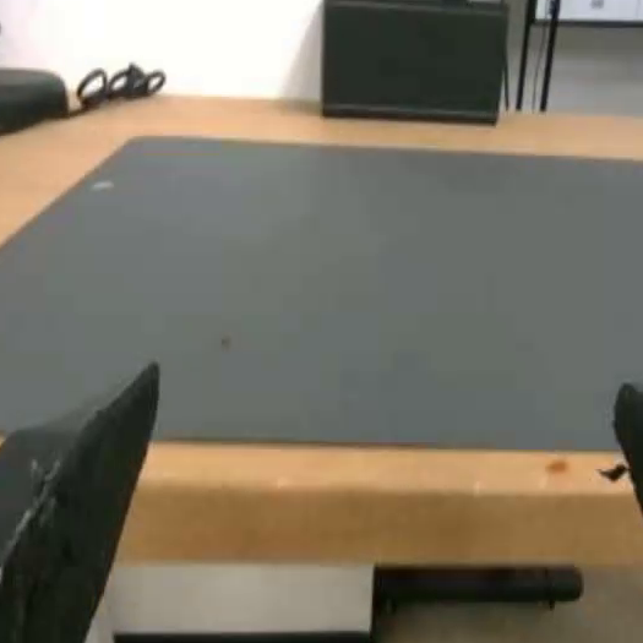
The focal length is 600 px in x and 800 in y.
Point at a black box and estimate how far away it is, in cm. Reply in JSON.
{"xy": [402, 59], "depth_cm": 65.3}
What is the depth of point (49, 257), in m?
0.32
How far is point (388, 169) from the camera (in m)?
0.49
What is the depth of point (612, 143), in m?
0.63
